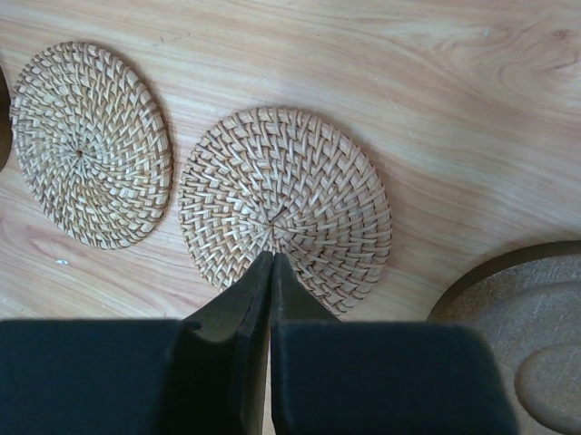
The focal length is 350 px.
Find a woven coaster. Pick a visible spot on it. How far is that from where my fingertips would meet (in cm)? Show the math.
Where the fingertips would meet: pixel (272, 261), depth ≈ 14.9 cm
Woven coaster: pixel (300, 181), depth ≈ 14.4 cm
Ahead = object depth - fingertip depth = 14.4 - 14.9 = -0.5 cm
Right of the fingertips ≈ 1.1 cm
Down from the fingertips ≈ -3.3 cm
Total distance = √(ahead² + right² + down²) = √((-0.5)² + 1.1² + (-3.3)²) = 3.5 cm
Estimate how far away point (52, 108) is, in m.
0.18
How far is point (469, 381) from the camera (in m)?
0.03
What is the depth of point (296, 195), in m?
0.15
